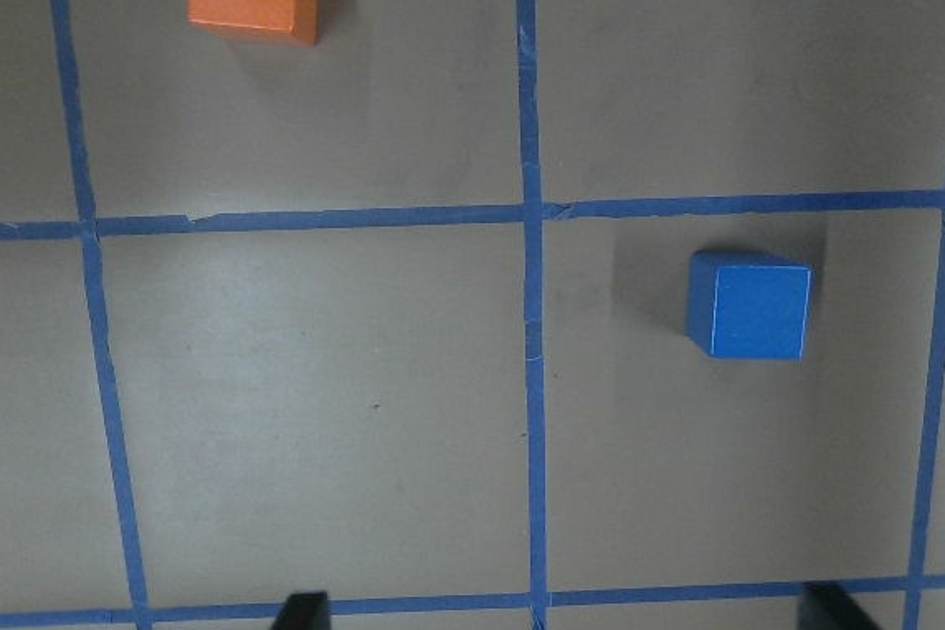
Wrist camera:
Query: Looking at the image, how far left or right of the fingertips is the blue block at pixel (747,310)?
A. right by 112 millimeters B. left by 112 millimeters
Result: A
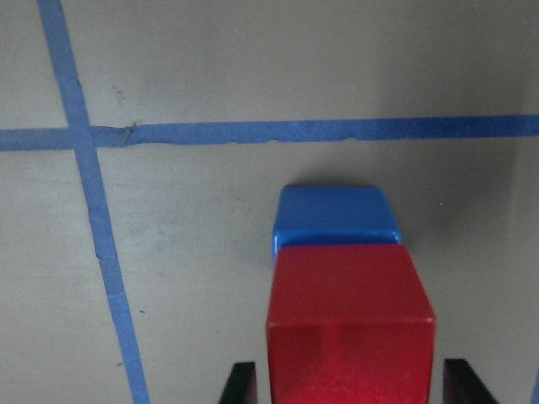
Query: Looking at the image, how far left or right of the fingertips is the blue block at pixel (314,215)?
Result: left by 12 millimeters
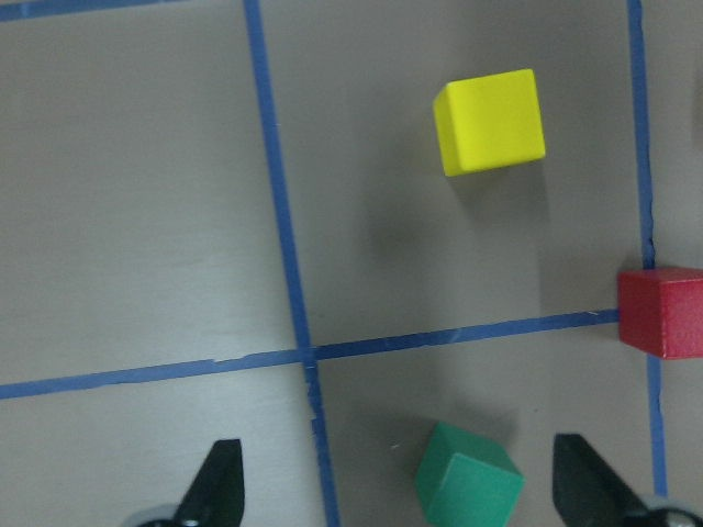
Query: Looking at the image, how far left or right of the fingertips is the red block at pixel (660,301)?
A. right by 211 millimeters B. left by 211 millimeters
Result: A
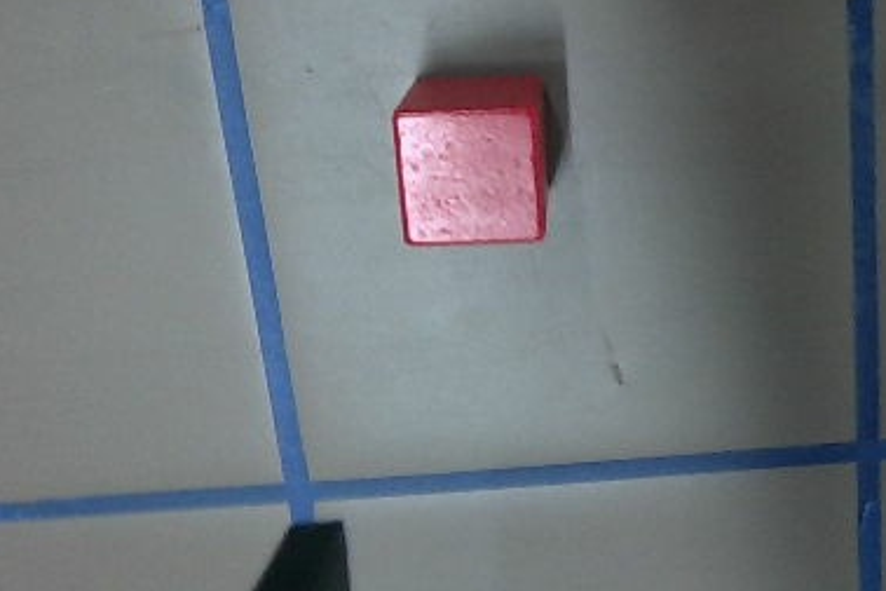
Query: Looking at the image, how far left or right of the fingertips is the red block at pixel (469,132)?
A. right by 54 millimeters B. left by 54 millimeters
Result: B
